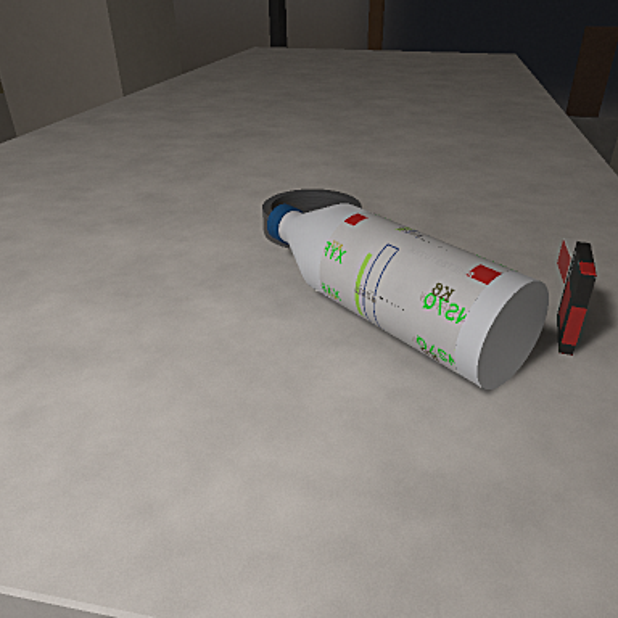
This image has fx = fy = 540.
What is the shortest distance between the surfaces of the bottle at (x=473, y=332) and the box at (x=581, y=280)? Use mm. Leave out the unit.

20

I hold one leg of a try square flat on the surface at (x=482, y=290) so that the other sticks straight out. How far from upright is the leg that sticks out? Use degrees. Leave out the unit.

29

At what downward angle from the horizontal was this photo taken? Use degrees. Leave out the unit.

32

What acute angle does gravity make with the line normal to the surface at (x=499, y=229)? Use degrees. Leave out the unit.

0

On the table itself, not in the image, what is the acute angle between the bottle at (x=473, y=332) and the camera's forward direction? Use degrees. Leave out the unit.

39

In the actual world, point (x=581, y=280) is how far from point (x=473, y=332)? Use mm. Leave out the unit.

86

